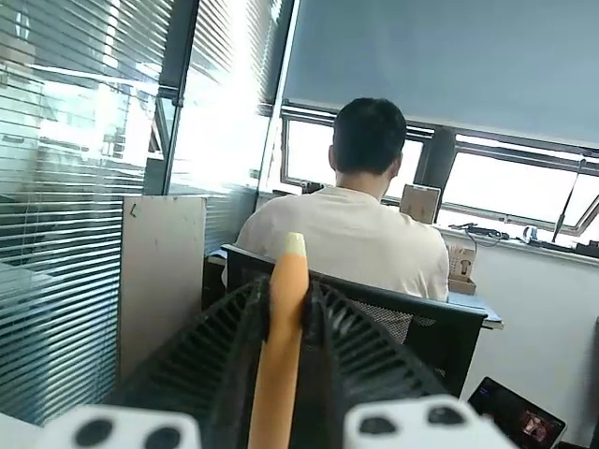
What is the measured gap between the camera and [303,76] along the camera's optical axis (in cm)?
203.7

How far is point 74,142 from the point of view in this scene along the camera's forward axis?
36.89 inches

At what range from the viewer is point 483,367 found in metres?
1.98

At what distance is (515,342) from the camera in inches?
76.07

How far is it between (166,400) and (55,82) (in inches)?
38.75

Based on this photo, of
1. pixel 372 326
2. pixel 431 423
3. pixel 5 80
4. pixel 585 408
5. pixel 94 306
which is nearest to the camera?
pixel 431 423

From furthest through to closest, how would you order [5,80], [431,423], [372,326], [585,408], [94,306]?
1. [585,408]
2. [94,306]
3. [5,80]
4. [372,326]
5. [431,423]

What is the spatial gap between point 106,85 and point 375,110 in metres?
0.63

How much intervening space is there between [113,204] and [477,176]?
1596 millimetres

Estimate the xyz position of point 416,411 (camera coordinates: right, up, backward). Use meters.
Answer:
(0.020, -0.034, -0.078)

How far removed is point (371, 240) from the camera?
833mm

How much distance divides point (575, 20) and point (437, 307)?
1.63 metres

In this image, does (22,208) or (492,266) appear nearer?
(22,208)

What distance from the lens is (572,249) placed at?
1854mm

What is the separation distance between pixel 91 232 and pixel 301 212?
53.5 cm

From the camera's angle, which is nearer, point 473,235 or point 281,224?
point 281,224

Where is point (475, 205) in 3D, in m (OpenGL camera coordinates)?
(0.792, 0.093, -2.013)

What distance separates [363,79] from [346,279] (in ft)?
4.62

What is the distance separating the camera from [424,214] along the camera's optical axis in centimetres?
193.0

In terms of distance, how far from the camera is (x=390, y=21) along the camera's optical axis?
188.3cm

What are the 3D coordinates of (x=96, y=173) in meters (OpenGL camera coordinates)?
(-0.509, 0.123, -1.014)

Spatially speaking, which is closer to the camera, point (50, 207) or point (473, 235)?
point (50, 207)

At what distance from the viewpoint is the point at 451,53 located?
184.5 centimetres
